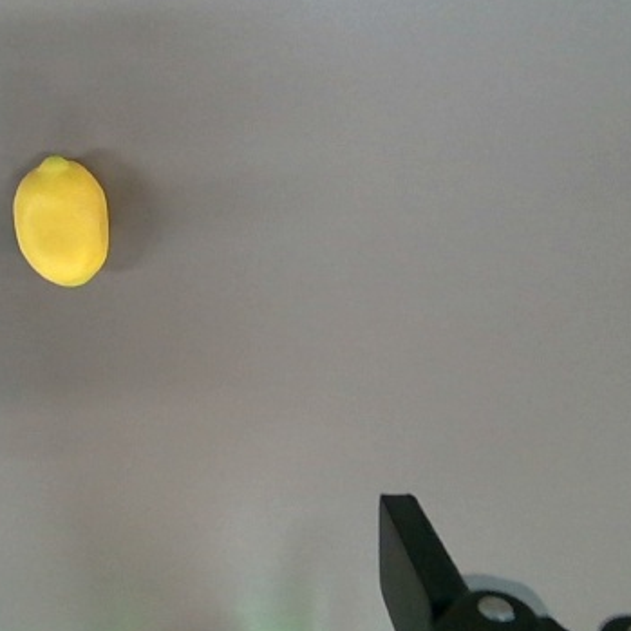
Input: Any idea how wide the lemon is?
Output: 0.060 m
Input: Report the longest visible dimension of the lemon.
Output: 0.086 m
